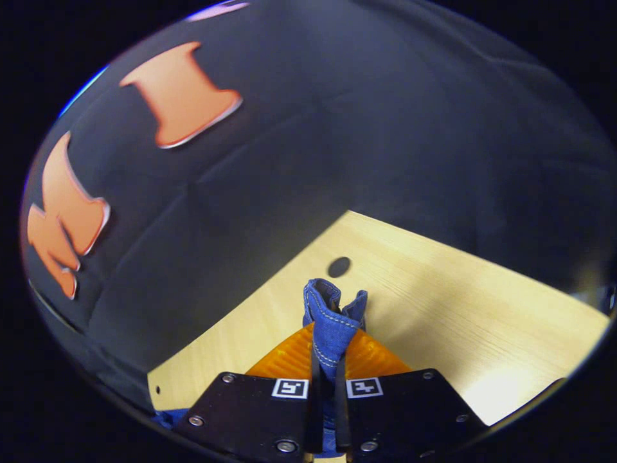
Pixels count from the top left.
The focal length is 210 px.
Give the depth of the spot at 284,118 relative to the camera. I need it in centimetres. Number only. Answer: 34.5
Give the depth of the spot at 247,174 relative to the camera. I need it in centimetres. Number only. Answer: 37.2
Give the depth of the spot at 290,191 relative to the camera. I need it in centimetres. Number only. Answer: 42.6
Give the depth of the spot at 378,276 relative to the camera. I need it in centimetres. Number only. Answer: 34.0
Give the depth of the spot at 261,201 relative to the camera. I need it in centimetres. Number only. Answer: 41.1
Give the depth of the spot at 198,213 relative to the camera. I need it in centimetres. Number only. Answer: 37.1
